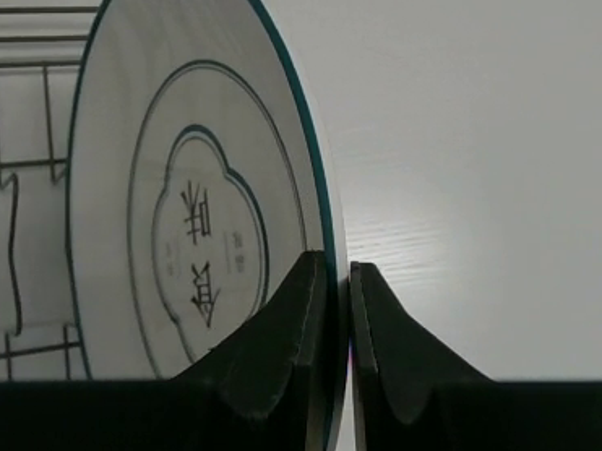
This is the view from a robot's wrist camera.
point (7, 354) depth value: 16 inches.
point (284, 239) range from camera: 7 inches.
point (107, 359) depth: 11 inches.
